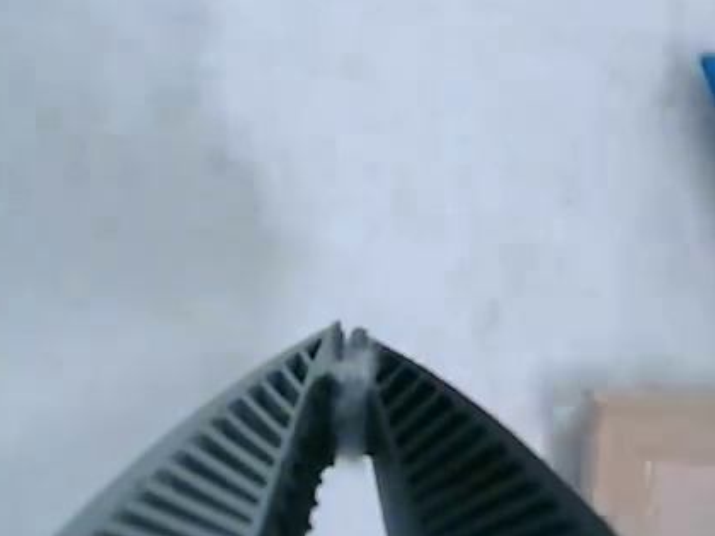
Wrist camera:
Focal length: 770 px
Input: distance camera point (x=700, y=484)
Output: It's 0.151 m away.
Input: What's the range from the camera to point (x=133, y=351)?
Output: Around 0.151 m.
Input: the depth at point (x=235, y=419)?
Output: Its depth is about 0.102 m.
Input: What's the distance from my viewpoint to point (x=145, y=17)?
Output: Point (x=145, y=17) sits about 0.137 m away.
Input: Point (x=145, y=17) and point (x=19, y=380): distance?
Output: About 0.073 m apart.
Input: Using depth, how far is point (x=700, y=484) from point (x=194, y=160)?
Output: ~0.115 m
